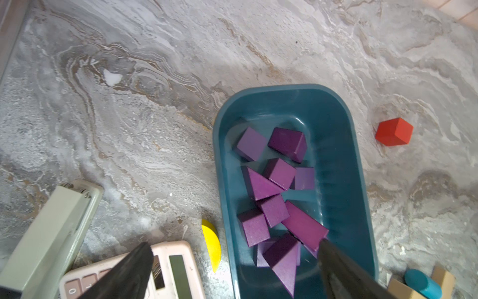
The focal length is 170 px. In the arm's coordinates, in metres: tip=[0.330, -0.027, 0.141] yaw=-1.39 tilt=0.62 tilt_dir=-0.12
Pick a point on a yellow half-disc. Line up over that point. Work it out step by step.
Yellow half-disc: at (209, 232)
Spot straight below the gripper: (221, 219)
Offset right in the picture ≈ -0.007 m
Offset up in the picture ≈ -0.023 m
Picture right, in the arm's axes = (cos(yaw), sin(yaw)) = (cos(-1.39), sin(-1.39)) = (0.180, -0.984)
Picture up, in the arm's axes = (-sin(yaw), cos(yaw)) = (0.984, 0.180)
Move = offset right × picture right + offset up × picture up = -0.007 × (0.180, -0.984) + (-0.023) × (0.984, 0.180) = (-0.024, 0.003) m
New position = tip + move = (0.330, -0.027) + (-0.024, 0.003) = (0.306, -0.024) m
Distance to move = √((-0.024)² + 0.003²) = 0.024 m
Lined up already (within 0.02 m)? 0.024 ≥ 0.02, so no
